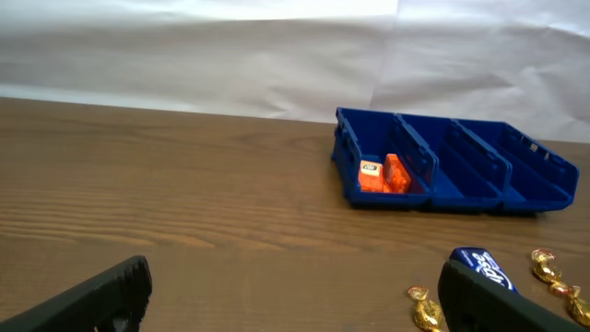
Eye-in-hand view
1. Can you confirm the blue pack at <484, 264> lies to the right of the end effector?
Yes.
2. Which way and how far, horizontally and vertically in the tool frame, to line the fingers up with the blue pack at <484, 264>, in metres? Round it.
0.19 metres right, 0.15 metres down.
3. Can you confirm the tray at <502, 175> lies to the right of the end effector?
Yes.
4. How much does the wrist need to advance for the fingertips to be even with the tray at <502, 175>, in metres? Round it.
Roughly 0.28 metres.
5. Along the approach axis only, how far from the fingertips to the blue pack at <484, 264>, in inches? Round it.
Roughly 7 inches.
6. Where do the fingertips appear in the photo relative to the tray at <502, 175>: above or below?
Below.
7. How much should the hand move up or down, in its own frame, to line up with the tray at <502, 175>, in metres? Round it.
0.11 metres down.
